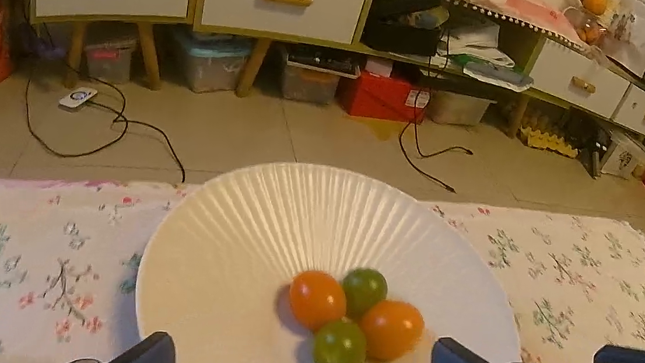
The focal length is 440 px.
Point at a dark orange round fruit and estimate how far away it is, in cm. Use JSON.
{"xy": [318, 300], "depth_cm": 23.4}
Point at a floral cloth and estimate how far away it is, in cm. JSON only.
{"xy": [17, 274], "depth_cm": 22.1}
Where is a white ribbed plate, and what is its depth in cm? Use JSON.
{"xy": [217, 268], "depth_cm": 23.9}
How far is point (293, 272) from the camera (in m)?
0.270
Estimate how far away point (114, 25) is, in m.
0.881
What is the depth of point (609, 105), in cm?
119.8
